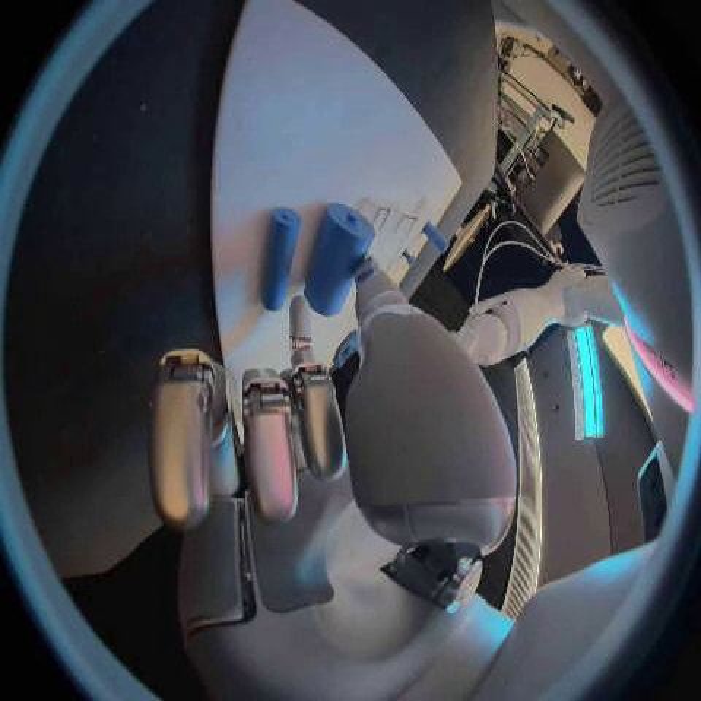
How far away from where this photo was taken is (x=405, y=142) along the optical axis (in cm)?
11.5

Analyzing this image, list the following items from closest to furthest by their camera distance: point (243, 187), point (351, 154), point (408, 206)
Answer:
point (243, 187), point (351, 154), point (408, 206)

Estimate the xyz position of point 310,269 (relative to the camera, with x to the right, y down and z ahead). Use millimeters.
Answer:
(-25, -46, 134)

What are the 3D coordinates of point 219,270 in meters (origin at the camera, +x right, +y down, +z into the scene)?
(-0.063, -0.032, 0.085)

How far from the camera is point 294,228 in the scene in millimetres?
85

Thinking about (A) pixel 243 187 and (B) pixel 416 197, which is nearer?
(A) pixel 243 187

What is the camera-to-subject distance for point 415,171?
0.496 feet

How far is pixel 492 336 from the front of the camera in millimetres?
328

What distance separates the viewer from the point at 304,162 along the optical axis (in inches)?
3.14

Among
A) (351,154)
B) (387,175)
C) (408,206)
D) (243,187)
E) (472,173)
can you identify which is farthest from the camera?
(472,173)

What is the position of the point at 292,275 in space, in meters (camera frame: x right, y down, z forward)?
(-0.037, -0.042, 0.132)

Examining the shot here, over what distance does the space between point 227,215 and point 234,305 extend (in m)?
0.048

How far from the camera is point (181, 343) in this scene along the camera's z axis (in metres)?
0.093

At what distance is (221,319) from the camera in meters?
0.106

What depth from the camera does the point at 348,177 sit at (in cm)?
10.6

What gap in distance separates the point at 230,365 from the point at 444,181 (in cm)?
31.1

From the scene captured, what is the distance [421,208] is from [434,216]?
84 mm

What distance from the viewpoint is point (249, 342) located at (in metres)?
0.143

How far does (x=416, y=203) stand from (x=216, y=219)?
21.3 centimetres

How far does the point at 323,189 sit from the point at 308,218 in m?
0.017

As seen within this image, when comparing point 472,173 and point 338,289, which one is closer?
point 338,289

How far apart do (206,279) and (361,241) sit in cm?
8.6

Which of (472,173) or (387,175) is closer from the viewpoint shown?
(387,175)
